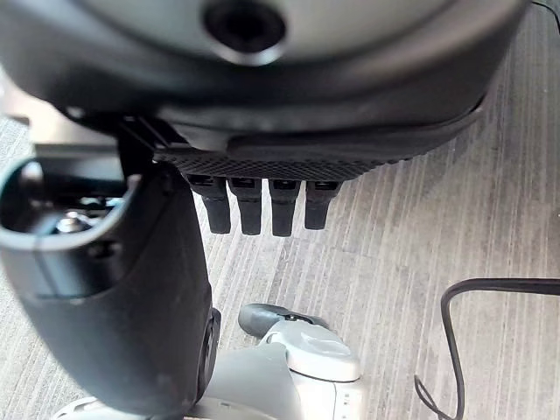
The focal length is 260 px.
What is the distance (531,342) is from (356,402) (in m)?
0.573

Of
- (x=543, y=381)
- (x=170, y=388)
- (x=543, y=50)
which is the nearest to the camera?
(x=170, y=388)

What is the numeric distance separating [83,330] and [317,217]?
0.419ft

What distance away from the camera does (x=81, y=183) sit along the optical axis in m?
0.054

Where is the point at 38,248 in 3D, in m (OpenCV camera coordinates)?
(-0.044, 0.005, 0.048)

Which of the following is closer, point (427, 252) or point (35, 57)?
point (35, 57)

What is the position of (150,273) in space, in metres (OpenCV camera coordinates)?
(-0.031, 0.013, 0.063)

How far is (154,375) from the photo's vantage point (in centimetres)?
8.9

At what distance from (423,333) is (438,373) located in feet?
0.274

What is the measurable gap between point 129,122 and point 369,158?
0.054 metres

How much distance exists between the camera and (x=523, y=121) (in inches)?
26.11

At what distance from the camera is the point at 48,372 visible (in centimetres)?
61.8

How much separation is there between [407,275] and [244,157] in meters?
0.639

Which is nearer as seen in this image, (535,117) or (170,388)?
(170,388)

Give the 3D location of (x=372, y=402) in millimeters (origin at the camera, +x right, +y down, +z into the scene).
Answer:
(201, 389, 564)

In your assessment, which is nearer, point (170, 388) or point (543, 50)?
point (170, 388)

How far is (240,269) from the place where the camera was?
647 millimetres

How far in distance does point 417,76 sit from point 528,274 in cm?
78.2

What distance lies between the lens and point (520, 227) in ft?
2.004

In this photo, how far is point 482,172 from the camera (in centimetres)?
64.6

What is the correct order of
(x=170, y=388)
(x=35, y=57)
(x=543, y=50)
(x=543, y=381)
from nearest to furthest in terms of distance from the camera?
(x=35, y=57) < (x=170, y=388) < (x=543, y=381) < (x=543, y=50)

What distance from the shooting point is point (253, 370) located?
22.1cm

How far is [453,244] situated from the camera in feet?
2.019
